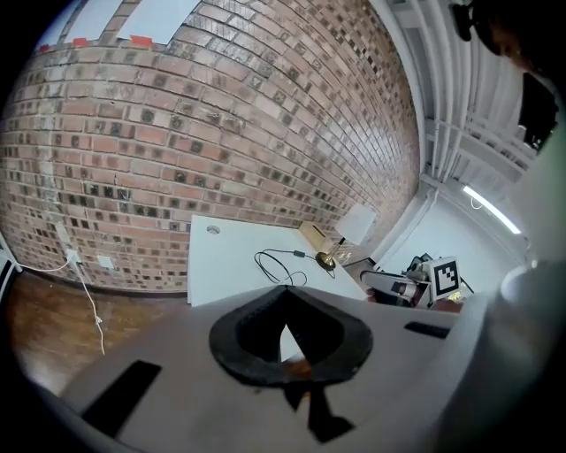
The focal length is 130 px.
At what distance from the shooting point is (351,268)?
2543mm

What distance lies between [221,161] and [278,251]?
1.520 feet

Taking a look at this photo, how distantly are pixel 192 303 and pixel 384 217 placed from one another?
259.1 cm

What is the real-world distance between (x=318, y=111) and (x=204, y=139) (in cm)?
51.5

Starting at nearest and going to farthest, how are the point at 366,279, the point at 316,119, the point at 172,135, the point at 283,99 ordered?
the point at 366,279 < the point at 172,135 < the point at 283,99 < the point at 316,119

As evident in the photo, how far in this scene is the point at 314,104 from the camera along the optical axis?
19.04 inches

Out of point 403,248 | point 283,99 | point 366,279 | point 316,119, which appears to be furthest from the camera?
point 403,248

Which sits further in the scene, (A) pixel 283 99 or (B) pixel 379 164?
(B) pixel 379 164

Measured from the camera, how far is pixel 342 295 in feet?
1.815

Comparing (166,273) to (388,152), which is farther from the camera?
(388,152)

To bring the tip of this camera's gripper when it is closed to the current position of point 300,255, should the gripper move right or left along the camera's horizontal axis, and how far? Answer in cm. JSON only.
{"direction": "right", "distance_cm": 7.7}

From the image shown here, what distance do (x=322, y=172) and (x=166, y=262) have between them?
1038 millimetres

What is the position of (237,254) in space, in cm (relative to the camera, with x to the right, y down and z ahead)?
(-17.5, 12.5, 48.5)

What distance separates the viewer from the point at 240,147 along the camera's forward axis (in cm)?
47.4

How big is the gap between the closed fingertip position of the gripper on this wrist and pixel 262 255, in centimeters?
45.8

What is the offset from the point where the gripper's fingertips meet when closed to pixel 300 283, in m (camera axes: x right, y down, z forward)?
(0.060, 0.197, 0.397)

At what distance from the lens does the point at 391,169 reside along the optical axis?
3.809 ft

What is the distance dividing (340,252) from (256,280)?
161.8cm

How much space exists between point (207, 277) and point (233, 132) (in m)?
0.508

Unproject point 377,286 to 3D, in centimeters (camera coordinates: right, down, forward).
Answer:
(17.5, 12.1, 20.5)

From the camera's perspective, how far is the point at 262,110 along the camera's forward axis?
1.376ft

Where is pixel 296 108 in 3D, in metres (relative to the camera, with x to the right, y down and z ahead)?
(0.057, -0.485, 0.467)

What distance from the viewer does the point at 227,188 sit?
21.59 inches

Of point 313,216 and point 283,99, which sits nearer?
point 283,99

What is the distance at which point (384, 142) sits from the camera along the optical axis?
0.858 meters

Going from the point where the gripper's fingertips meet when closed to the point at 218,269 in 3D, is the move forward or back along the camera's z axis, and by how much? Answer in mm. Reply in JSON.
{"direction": "forward", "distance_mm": 280}

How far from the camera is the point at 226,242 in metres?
0.506
